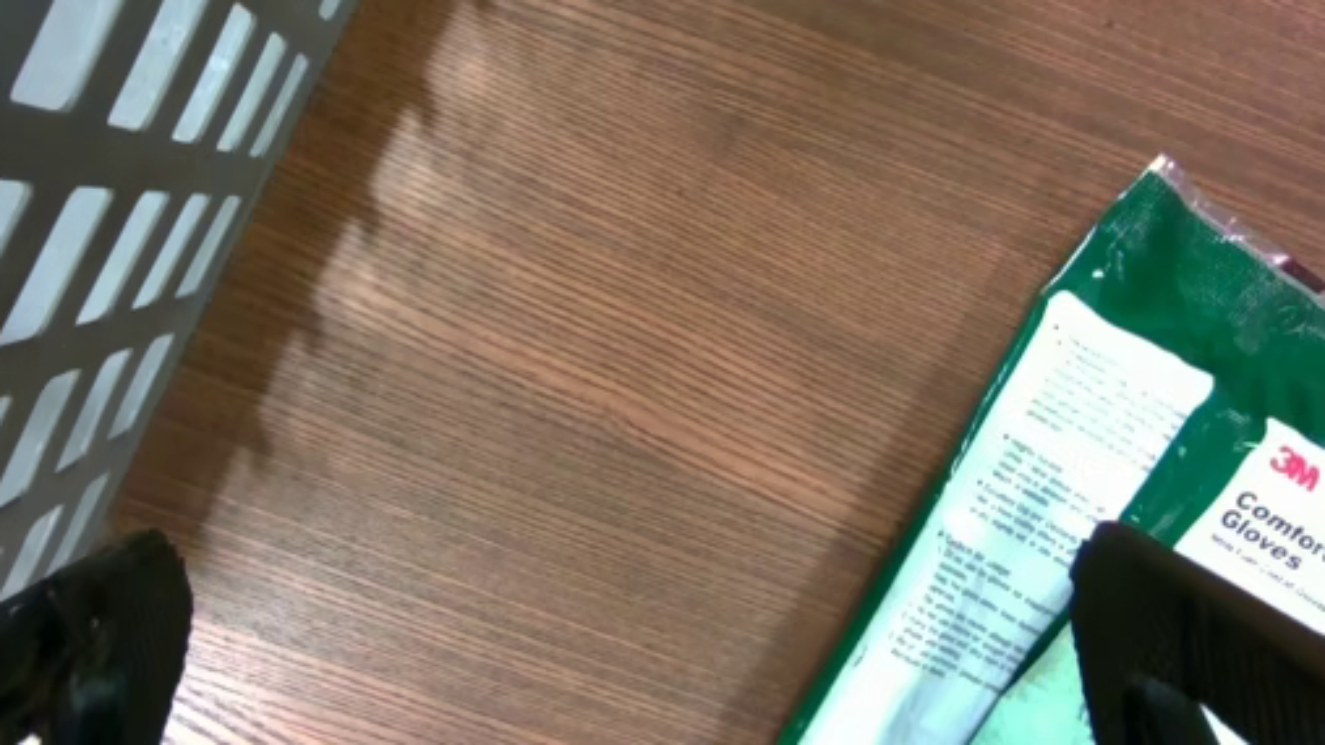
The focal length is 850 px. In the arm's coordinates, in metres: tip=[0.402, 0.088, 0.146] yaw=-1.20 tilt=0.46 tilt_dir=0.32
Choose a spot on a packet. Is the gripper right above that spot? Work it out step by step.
Packet: pixel (1213, 409)
Spot straight below the gripper: (615, 393)
Error right in the image ≈ 0.174 m
Error up in the image ≈ -0.002 m
Image right, in the arm's axes = (cos(yaw), sin(yaw)) = (cos(-1.20), sin(-1.20)) = (0.362, -0.932)
Image up, in the arm's axes = (-sin(yaw), cos(yaw)) = (0.932, 0.362)
Move = error right · image right + error up · image up = 0.174 · (0.362, -0.932) + (-0.002) · (0.932, 0.362) = (0.061, -0.163) m
Target = tip + move = (0.402, 0.088) + (0.061, -0.163) = (0.463, -0.075) m
Distance to move = √(0.061² + (-0.163)²) = 0.174 m
Lined up (within 0.02 m)? 0.174 ≥ 0.02, so no
